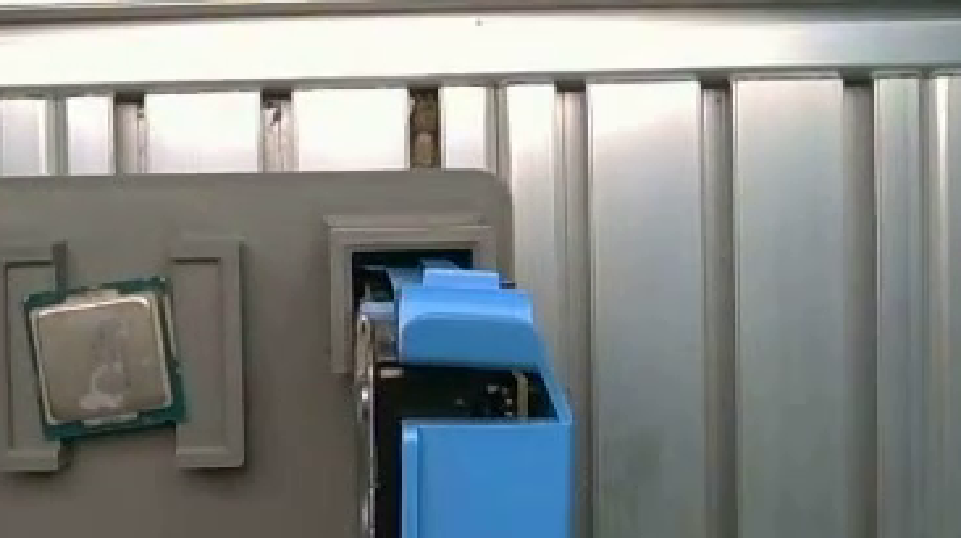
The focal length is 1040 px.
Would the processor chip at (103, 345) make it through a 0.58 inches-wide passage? No.
